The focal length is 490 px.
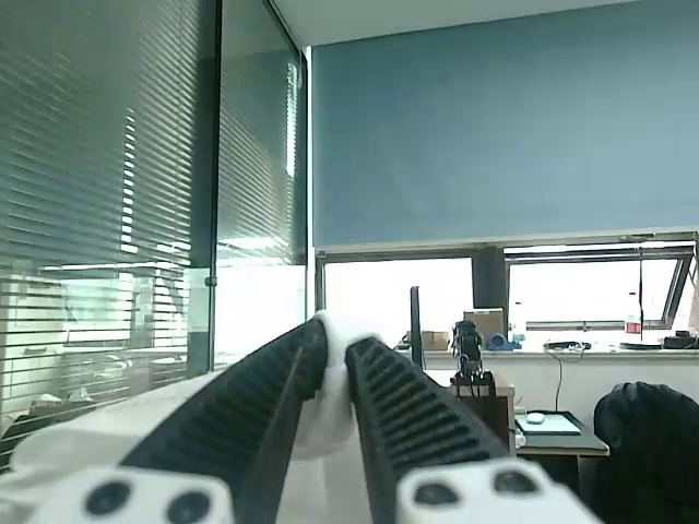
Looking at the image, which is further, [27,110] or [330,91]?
[330,91]

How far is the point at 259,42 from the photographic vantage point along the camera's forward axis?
2040mm

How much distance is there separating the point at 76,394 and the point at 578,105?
7.036ft

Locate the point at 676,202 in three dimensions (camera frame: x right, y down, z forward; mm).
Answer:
(1320, -250, 2060)

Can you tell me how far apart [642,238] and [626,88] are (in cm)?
64.8

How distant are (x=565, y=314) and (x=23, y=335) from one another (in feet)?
7.344

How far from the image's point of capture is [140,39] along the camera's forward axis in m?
1.355

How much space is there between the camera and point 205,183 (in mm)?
1611

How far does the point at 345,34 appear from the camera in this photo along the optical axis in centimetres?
234.2

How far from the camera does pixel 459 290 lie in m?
2.549

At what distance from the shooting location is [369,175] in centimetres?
237.9

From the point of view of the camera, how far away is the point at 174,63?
1.490m

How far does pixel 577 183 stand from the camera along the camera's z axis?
7.071ft

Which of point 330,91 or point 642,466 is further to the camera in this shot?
point 330,91

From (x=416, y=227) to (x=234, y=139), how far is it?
36.79 inches

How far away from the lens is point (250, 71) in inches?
76.82

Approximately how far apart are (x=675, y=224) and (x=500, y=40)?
1.103 meters

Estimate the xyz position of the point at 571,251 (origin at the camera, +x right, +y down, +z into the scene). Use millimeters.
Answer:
(1040, -53, 2427)

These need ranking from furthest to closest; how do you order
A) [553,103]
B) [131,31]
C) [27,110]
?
[553,103] → [131,31] → [27,110]

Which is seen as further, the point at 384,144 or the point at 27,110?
the point at 384,144

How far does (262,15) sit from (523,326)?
1.885 m

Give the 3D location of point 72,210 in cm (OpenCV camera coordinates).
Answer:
(-64.2, -11.7, 110.5)

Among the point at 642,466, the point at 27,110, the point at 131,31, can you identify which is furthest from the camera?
the point at 642,466
